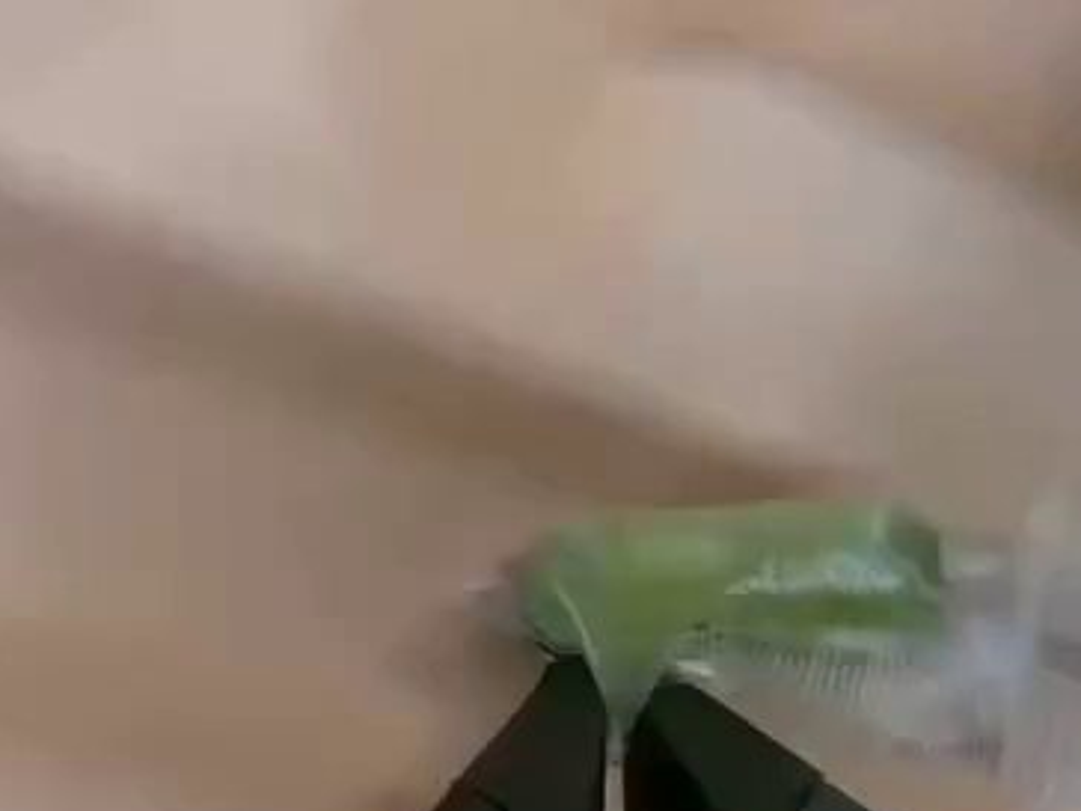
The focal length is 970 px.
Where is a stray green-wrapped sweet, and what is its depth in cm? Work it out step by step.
Position in the image: (779, 574)
Edges: (547, 647), (922, 522)
Span in pixels = √((922 − 547)² + (647 − 522)²) = 395 px
True span ≈ 4.8 cm
Depth = focal length × true span ÷ span in pixels = 970 × 4.8 ÷ 395 = 11.8 cm
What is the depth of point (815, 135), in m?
0.10
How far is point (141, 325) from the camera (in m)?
0.10
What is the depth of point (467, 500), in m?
0.11
